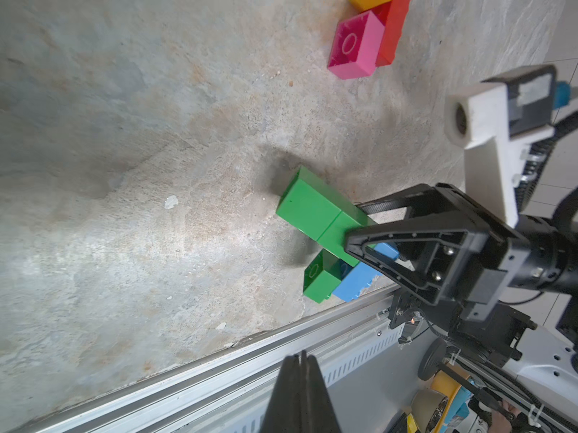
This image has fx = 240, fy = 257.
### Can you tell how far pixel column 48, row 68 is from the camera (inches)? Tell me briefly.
Depth: 4.4 inches.

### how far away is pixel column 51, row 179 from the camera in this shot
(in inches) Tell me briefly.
Pixel column 51, row 179 sits about 4.8 inches away.

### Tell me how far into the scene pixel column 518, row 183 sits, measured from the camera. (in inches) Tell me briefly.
5.7 inches from the camera.

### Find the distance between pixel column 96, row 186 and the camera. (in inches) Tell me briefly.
Looks like 5.3 inches.

